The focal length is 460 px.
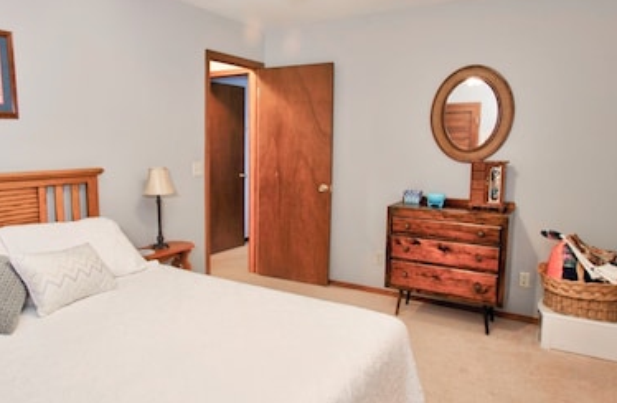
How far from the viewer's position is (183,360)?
4.85 feet

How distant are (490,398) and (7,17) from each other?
10.5ft

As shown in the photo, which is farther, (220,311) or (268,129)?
(268,129)

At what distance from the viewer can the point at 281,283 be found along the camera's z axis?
4.33 m

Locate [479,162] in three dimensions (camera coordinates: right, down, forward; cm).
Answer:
(118, -28, 349)

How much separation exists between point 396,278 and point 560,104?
1.62 m

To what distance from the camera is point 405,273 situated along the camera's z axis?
3.51 meters

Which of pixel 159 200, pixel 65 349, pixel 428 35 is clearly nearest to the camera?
pixel 65 349

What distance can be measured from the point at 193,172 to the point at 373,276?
181 centimetres

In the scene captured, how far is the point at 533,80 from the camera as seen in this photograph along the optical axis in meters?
3.45

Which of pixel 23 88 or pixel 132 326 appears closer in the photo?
pixel 132 326

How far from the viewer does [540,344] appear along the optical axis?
10.6ft

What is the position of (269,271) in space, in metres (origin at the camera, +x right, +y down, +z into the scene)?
(-0.40, 0.68, 4.49)

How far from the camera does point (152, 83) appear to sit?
10.1 feet

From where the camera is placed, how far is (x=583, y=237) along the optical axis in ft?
11.3

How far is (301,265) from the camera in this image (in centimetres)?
436

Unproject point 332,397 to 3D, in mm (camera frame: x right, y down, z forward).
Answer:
(59, 557, 1354)

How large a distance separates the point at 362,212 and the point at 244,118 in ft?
7.54

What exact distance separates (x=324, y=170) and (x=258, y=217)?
0.83 meters

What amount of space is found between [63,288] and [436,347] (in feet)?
7.58

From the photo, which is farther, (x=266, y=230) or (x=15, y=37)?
(x=266, y=230)

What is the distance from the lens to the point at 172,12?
319 cm

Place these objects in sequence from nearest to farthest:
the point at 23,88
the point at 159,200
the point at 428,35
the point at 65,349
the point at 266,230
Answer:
the point at 65,349 < the point at 23,88 < the point at 159,200 < the point at 428,35 < the point at 266,230
